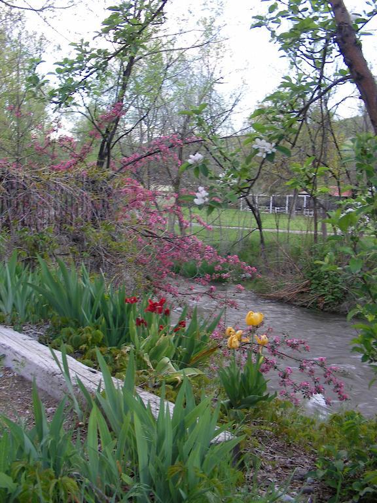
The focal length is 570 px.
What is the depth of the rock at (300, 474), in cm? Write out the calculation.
Edges: (293, 473), (307, 473)
Actual span ≈ 8.6 cm
Span in the image = 307 - 293 = 14 px
Distance from the camera = focal length · actual span / span in the image = 570 · 8.6 / 14 = 350.1 cm
